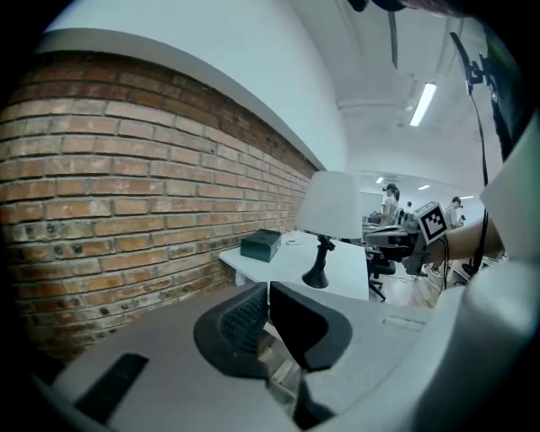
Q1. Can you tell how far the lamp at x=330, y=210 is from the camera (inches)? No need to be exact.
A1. 12 inches

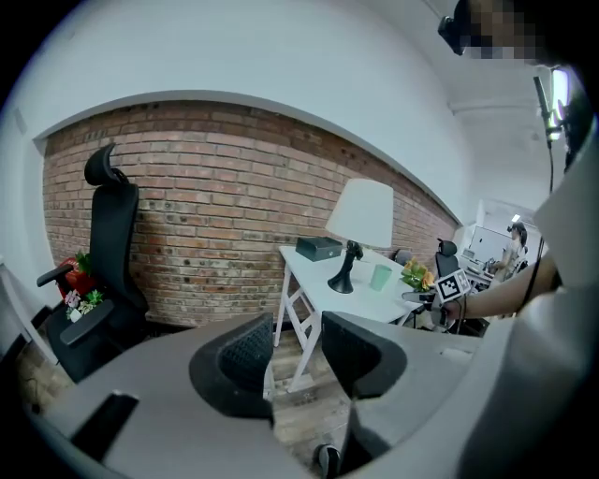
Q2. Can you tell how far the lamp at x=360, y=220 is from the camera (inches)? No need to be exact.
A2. 14 inches

